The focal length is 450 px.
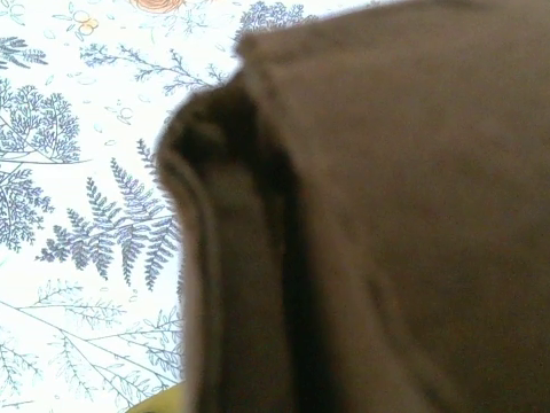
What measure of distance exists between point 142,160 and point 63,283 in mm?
84

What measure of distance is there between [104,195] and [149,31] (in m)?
0.115

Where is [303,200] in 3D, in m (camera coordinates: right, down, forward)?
(0.008, -0.002, 0.127)

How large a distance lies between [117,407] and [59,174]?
5.38 inches

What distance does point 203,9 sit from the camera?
12.22 inches

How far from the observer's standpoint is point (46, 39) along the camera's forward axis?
0.287 metres

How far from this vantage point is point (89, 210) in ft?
0.884

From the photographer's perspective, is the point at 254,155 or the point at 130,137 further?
the point at 130,137

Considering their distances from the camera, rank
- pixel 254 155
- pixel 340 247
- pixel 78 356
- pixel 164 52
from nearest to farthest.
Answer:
pixel 340 247
pixel 254 155
pixel 78 356
pixel 164 52

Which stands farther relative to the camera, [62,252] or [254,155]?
[62,252]

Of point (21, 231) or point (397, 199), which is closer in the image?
point (397, 199)

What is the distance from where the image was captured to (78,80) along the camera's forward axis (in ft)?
0.934

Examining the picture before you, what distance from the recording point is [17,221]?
0.858 ft

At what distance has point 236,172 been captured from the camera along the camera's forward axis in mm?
136

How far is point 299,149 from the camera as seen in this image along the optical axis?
0.448 ft

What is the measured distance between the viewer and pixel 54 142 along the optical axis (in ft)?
0.899

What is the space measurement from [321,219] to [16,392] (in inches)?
8.42

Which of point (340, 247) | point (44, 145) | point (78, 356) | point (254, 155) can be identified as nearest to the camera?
point (340, 247)

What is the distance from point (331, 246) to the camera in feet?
0.386

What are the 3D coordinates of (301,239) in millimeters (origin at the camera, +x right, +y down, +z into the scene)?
(7, 9, 120)

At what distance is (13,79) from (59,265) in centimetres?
11.8

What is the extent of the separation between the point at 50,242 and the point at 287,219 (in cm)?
19.1

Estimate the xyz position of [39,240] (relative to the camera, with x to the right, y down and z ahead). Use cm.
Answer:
(-13.3, 1.9, 26.2)
